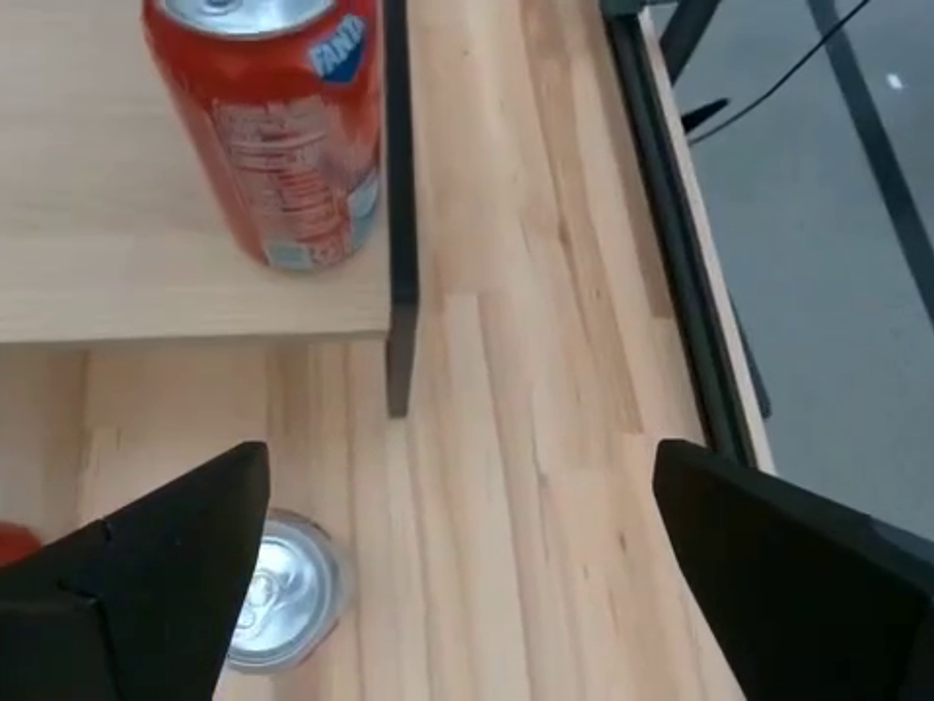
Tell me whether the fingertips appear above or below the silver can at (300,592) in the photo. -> above
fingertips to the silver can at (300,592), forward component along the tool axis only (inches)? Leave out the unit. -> 4.2
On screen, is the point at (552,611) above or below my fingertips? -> below
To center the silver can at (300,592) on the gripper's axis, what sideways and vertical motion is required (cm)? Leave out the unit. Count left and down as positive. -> 5.4, 12.3
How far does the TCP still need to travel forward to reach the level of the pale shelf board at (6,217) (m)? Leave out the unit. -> 0.185
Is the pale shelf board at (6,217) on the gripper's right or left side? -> left
